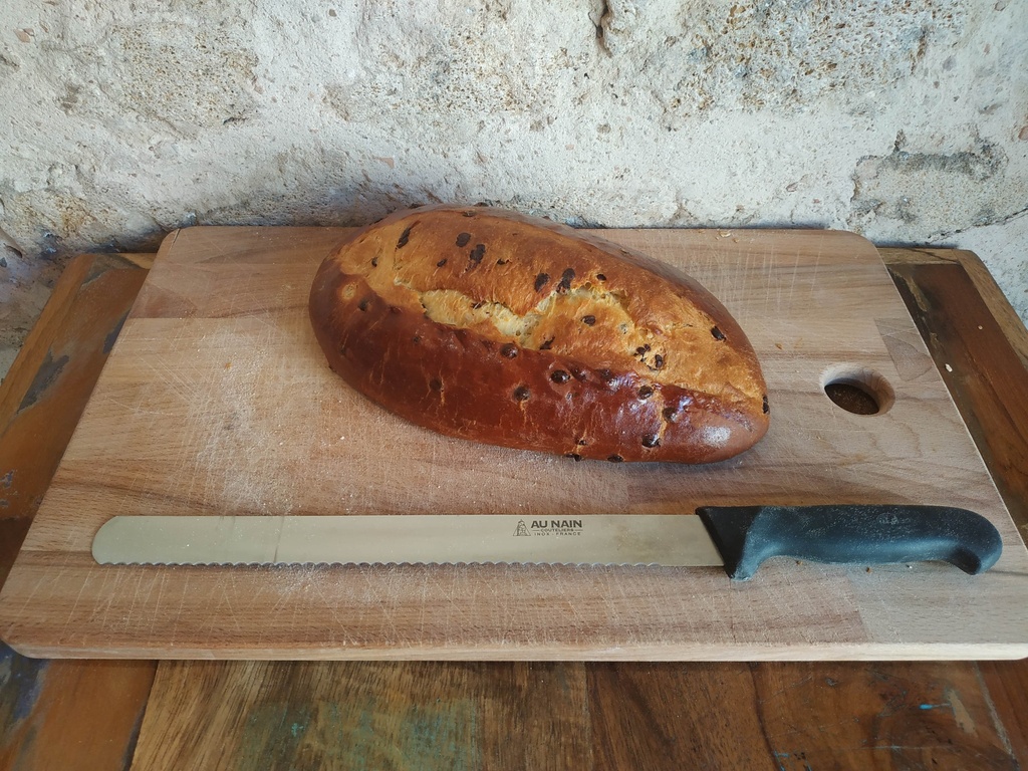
Could you tell me how long the cutting board hanging hole is in the real world? 4.0 cm
How long is the loaf of brioche, measured along its longest visible side? 21.5 cm
Tell me the width of the loaf of brioche in the real world. 10.4 cm
